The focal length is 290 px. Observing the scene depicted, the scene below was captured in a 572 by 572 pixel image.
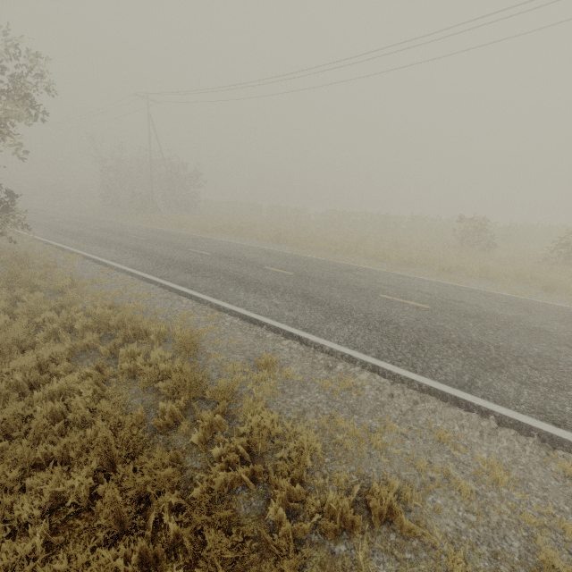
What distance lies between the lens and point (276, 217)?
31.8 metres

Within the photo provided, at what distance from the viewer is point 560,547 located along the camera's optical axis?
307cm

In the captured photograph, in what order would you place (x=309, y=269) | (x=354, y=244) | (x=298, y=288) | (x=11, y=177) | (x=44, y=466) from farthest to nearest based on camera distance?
(x=11, y=177) → (x=354, y=244) → (x=309, y=269) → (x=298, y=288) → (x=44, y=466)

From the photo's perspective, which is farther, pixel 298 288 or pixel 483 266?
pixel 483 266

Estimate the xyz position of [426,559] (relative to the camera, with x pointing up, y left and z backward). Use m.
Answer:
(-2.80, -1.44, -2.93)

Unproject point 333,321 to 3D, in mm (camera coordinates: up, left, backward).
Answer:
(-936, -1268, -7582)

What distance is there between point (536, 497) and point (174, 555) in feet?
14.3

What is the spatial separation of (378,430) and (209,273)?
8564mm

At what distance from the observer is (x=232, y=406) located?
486 cm

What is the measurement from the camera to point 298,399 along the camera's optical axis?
5.08m

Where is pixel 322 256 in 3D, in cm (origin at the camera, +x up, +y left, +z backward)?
(151, -188, -1482)

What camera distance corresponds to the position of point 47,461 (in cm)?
401

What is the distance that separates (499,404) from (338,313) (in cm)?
403

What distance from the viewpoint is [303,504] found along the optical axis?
11.2 feet

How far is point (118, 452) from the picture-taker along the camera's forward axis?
3.84 m

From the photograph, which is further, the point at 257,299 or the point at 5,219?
the point at 5,219

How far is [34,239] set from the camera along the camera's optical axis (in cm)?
1705

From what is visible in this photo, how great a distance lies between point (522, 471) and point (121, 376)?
21.5ft

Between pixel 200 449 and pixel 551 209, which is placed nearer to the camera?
pixel 200 449

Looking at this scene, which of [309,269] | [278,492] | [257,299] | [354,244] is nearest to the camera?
[278,492]

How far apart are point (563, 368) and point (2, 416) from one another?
32.6 ft

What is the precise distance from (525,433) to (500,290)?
27.8 ft

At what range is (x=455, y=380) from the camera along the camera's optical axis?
17.9 ft
